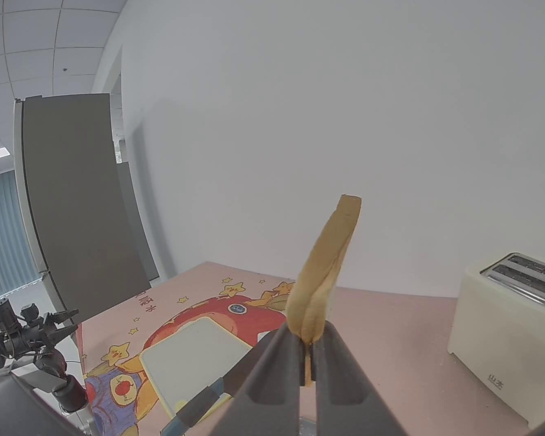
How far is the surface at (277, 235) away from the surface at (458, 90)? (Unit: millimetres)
~570 millimetres.
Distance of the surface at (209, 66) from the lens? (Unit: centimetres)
~64.1 centimetres.
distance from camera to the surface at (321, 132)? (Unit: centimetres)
~45.8 centimetres.
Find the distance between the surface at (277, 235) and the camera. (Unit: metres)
~0.634 metres.
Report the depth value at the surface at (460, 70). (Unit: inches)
~9.3 inches.
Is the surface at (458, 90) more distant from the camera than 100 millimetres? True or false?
True.
